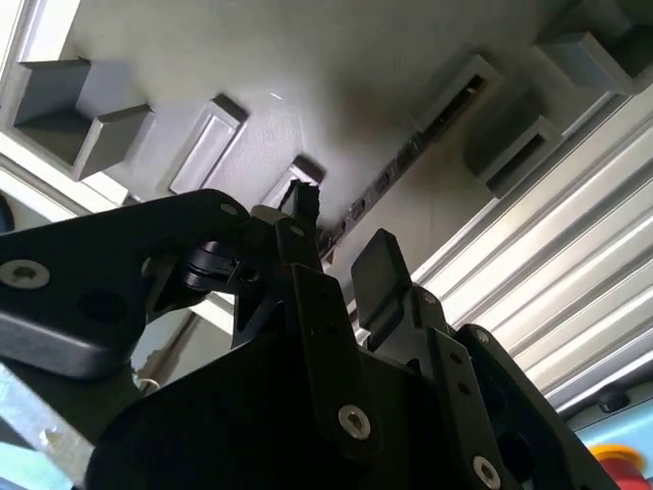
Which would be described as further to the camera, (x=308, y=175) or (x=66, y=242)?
(x=308, y=175)

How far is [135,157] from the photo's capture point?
20.8 cm

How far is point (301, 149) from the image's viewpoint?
19.8 centimetres

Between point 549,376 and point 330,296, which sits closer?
point 330,296

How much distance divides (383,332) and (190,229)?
0.205 ft

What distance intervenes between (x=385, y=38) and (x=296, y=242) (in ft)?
0.37

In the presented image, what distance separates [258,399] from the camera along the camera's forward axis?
6.8cm

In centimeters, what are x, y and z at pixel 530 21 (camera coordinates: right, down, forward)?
(8.5, -9.2, 16.6)

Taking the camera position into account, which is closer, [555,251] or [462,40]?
[462,40]

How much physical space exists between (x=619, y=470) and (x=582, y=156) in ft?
0.58

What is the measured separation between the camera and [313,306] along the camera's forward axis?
84 millimetres

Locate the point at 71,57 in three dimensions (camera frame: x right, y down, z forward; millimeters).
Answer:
(-121, -89, 191)

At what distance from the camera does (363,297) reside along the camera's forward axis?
0.14 metres

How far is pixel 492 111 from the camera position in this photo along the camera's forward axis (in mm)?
182

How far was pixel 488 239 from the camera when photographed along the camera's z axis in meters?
0.22

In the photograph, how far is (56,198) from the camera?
236mm
